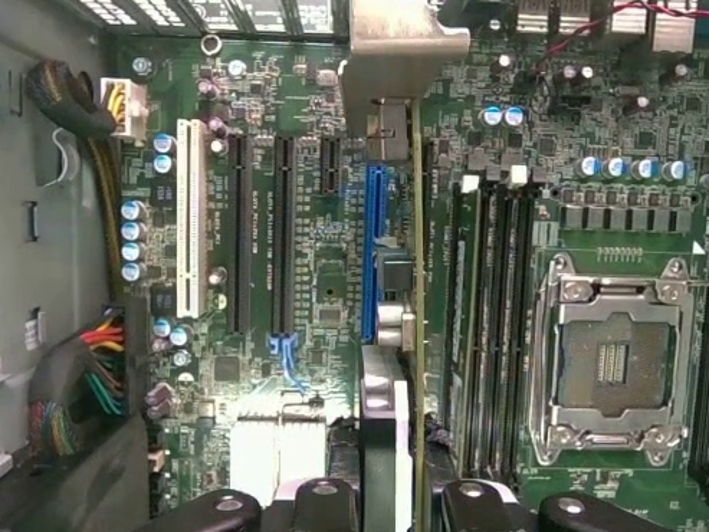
[request] Which one is closer up, the motherboard at [318, 279] or the gpu at [387, 424]? Reply in plain English.
[reply] The gpu is nearer the lens.
[request] Taking 100mm as the threshold, is the CPU socket at [614, 350] beyond it from the camera? (Y/N)
[reply] Y.
[request] what is distance of the surface at [443, 268] to the camera
Answer in millimetres. Reply in plain English.
[reply] 261mm from the camera.
[request] How distant is the surface at [200, 462] from the motherboard at [318, 279]? Answer in millimetres. Reply in plain English.
[reply] 104mm or so.
[request] Give the depth of the surface at [131, 397] relative to the camera. Answer in millimetres. Reply in plain English.
[reply] Depth: 242mm.
[request] Determine the distance from the gpu at [387, 424] to the CPU socket at [614, 350]. Answer in millimetres. Reply in plain English.
[reply] roughly 177mm
[request] What distance separates the surface at [550, 367] from the camera? Answer in millimetres. Reply in plain English.
[reply] Roughly 265mm from the viewpoint.
